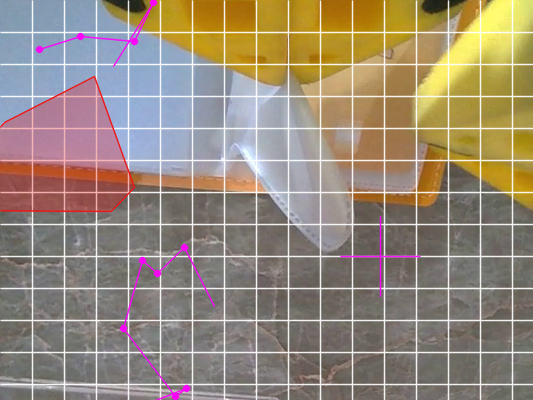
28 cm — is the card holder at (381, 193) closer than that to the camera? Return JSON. {"result": true}
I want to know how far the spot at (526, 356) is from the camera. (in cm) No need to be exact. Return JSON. {"result_cm": 20}
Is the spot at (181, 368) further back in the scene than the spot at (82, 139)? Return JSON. {"result": true}
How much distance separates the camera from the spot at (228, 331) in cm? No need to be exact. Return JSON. {"result_cm": 16}
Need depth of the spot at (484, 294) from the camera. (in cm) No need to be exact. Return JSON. {"result_cm": 18}
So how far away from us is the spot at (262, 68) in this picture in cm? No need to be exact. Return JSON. {"result_cm": 8}
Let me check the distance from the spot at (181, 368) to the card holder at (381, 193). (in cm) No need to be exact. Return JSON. {"result_cm": 9}
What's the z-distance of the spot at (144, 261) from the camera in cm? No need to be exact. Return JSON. {"result_cm": 14}
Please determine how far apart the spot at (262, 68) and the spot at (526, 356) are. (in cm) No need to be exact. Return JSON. {"result_cm": 20}
